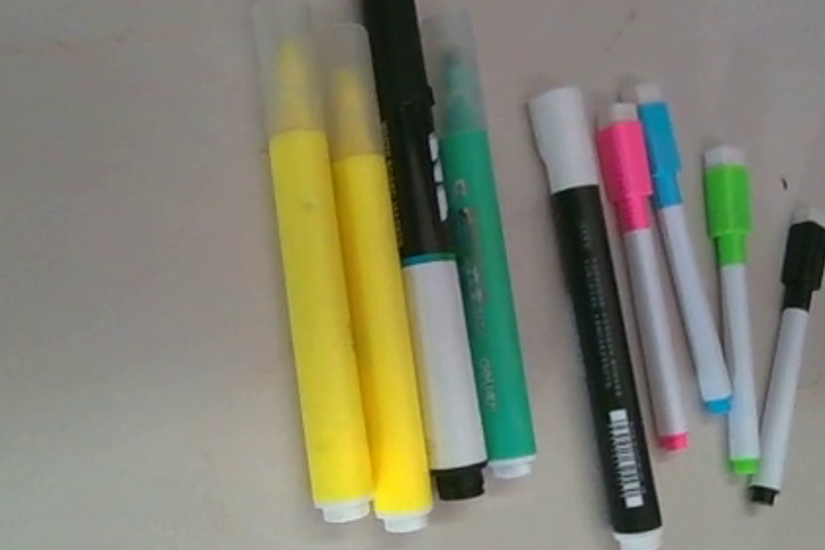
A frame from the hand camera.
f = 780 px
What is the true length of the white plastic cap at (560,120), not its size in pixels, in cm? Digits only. 3.0
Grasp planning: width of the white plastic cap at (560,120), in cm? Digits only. 1.6
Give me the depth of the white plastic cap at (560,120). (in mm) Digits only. 235
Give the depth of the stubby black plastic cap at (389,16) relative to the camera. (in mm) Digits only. 210
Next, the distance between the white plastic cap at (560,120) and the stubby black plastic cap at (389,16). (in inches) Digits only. 2.3
